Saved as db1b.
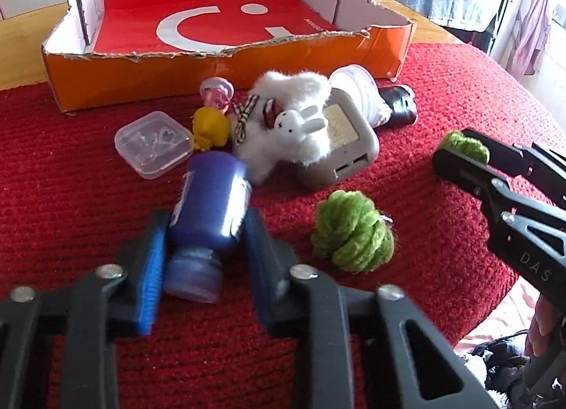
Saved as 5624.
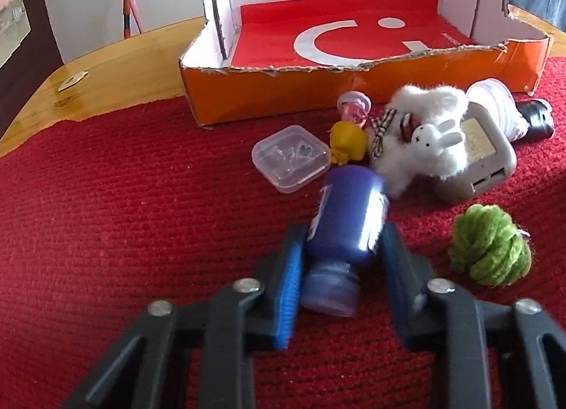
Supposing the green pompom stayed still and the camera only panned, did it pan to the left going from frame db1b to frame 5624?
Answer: yes
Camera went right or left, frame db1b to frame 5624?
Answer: left
